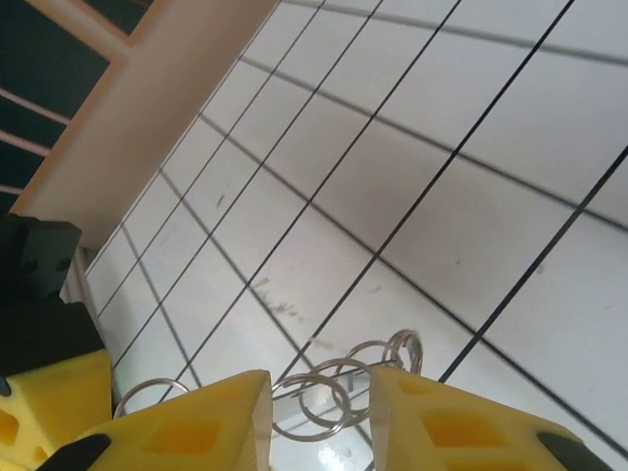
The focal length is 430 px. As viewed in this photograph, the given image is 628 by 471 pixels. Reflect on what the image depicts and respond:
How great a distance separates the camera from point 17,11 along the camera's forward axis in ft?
1.71

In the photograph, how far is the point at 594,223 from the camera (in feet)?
0.83

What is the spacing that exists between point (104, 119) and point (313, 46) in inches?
13.37

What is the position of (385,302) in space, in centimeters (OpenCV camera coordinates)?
(5.3, 5.0, 31.7)

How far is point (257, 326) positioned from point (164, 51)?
0.46 meters

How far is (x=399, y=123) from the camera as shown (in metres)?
0.38

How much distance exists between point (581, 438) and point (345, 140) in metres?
0.29

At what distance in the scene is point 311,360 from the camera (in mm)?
338

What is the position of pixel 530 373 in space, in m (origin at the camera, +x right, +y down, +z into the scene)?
(0.124, 0.079, 0.244)

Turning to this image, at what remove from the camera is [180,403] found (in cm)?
7.4

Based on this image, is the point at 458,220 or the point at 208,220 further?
the point at 208,220

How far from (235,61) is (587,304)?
21.29 inches

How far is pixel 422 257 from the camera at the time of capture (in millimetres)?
314

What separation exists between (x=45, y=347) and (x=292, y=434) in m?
0.22

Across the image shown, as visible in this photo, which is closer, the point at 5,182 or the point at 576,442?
the point at 576,442

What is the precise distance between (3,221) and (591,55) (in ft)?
1.17

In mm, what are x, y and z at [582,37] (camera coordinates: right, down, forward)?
(192, -142, 302)

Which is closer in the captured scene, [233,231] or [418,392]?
[418,392]

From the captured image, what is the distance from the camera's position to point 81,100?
23.69 inches

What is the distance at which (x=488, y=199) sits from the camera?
0.30 meters

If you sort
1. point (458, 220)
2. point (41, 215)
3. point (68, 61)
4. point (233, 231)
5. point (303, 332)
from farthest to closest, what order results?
point (41, 215), point (68, 61), point (233, 231), point (303, 332), point (458, 220)

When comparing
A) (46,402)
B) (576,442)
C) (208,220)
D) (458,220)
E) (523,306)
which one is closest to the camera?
(576,442)

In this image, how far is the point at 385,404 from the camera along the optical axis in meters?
0.07
